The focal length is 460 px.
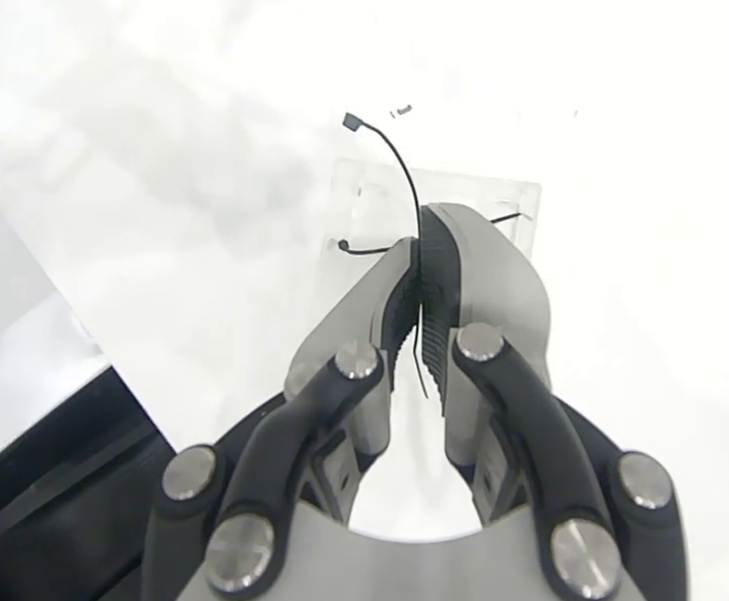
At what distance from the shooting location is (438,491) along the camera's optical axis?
24.3 cm

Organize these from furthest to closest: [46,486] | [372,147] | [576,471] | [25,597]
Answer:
[46,486] > [25,597] > [372,147] > [576,471]

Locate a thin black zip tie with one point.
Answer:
(405, 167)

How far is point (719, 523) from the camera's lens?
215mm

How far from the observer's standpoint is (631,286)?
0.700 feet

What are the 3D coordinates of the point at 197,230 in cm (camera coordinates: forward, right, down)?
(25.9, -9.0, -4.1)

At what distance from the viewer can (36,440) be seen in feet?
2.175

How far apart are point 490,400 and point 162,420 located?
23.3cm

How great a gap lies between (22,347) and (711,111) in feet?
2.558

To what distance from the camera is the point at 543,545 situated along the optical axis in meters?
0.061

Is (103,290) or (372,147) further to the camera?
(103,290)

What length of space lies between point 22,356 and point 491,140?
68.1 centimetres

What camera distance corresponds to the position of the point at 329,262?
245 millimetres

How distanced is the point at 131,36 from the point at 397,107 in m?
0.162

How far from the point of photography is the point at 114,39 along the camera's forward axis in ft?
0.854

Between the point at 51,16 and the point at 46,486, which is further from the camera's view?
the point at 46,486

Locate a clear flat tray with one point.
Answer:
[501, 189]

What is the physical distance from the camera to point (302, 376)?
92mm

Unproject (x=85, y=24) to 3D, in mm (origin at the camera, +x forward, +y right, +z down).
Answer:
(263, -161, -162)
